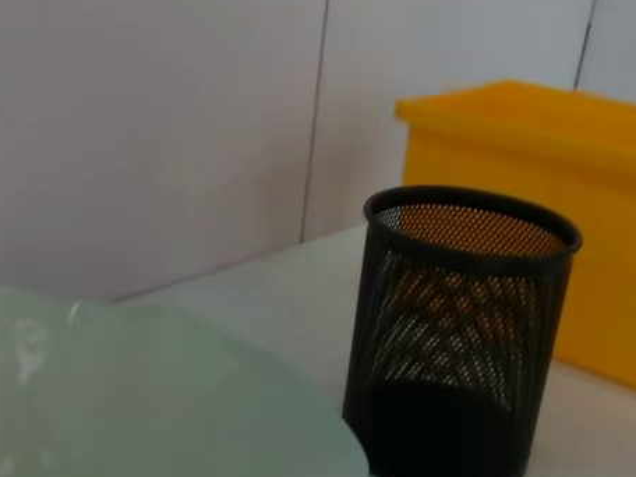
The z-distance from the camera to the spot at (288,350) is 430 millimetres.
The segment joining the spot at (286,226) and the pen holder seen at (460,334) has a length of 264 millimetres.
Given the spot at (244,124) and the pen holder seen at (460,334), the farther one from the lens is the spot at (244,124).
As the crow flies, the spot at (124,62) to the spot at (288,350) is 165 millimetres.
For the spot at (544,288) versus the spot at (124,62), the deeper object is the spot at (124,62).
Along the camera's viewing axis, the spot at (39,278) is 415 millimetres out.
